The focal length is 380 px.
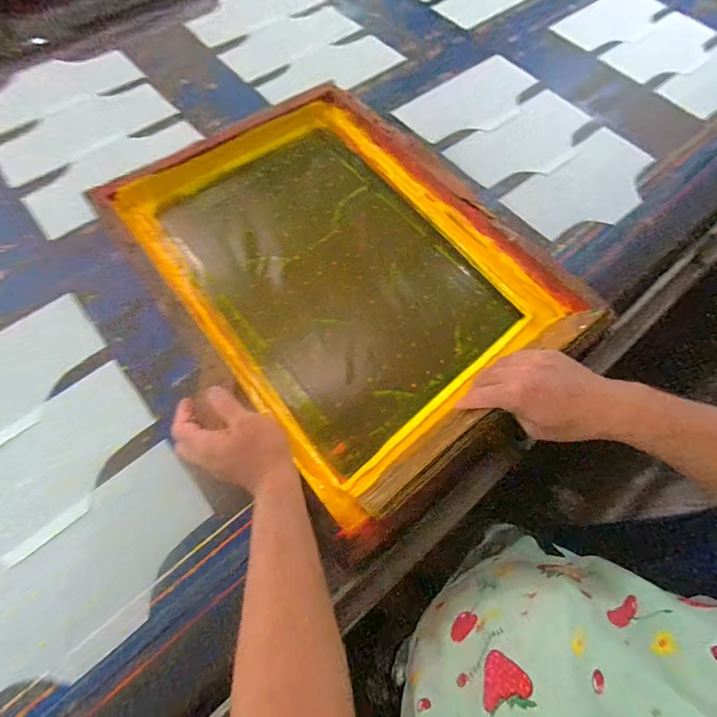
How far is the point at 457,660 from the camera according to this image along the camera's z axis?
0.331 meters

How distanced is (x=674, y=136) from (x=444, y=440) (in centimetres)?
89.6

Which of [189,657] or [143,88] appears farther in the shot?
[143,88]

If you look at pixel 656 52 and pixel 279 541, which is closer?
pixel 279 541

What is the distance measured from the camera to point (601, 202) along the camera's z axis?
71.2 cm

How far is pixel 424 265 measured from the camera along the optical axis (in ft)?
2.061

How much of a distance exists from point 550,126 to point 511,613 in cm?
88.2

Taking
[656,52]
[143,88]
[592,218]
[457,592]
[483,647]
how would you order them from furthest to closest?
[656,52] > [143,88] > [592,218] > [457,592] > [483,647]

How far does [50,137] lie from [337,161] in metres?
0.578

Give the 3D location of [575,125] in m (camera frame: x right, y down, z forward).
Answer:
(0.446, -0.478, 0.773)

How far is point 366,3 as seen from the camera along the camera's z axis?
98.8 cm

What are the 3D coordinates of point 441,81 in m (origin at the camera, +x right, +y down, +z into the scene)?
(0.189, -0.630, 0.854)

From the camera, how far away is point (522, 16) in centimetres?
102.9

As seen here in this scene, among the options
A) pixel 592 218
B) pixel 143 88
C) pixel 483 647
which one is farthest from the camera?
pixel 143 88

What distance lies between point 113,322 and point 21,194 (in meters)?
0.348

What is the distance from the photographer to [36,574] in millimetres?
443

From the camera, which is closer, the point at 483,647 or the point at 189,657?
the point at 483,647

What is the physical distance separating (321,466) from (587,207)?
2.270ft

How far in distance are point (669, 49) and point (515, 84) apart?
53.3cm

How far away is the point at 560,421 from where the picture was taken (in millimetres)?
376

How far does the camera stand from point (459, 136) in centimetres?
77.3

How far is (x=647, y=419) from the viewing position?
339 millimetres

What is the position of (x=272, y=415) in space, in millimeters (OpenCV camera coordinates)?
(-118, 78, 514)
